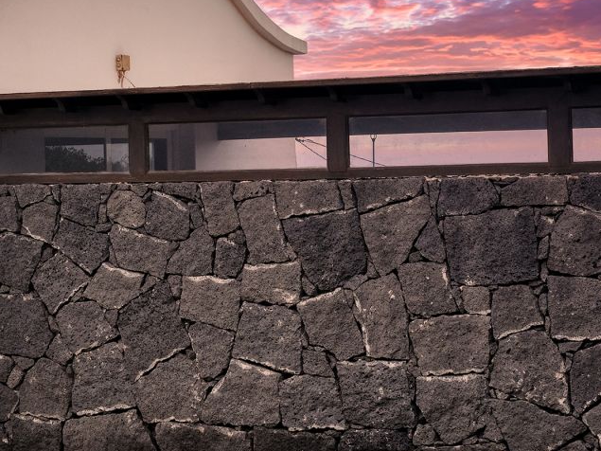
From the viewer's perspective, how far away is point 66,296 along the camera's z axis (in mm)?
9506

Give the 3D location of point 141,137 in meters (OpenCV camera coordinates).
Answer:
(-1.29, -0.71, 9.42)

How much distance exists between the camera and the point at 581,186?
8341 mm

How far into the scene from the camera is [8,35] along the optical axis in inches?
424

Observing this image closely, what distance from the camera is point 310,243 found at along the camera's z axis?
8.86m

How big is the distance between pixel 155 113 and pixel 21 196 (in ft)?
4.50

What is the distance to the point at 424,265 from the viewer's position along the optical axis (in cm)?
862

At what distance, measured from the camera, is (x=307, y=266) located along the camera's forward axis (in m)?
8.87

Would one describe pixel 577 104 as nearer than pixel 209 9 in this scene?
Yes

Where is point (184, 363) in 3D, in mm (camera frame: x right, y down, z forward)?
(-919, 1087, 9172)

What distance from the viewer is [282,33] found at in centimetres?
1686

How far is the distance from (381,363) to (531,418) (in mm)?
1126

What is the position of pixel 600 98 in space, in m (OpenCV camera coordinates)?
(2.10, -0.89, 8.37)

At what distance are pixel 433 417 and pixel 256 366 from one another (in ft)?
4.56

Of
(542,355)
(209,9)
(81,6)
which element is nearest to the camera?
(542,355)

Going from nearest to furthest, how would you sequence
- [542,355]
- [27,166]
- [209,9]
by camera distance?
[542,355] → [27,166] → [209,9]

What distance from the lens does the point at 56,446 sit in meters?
9.55

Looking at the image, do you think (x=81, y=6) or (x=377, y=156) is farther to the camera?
(x=81, y=6)

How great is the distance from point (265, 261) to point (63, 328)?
72.8 inches

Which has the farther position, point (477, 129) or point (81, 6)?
point (81, 6)

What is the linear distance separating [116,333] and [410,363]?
240 cm

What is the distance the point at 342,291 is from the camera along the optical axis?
8.79 metres

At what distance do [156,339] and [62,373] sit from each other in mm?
909
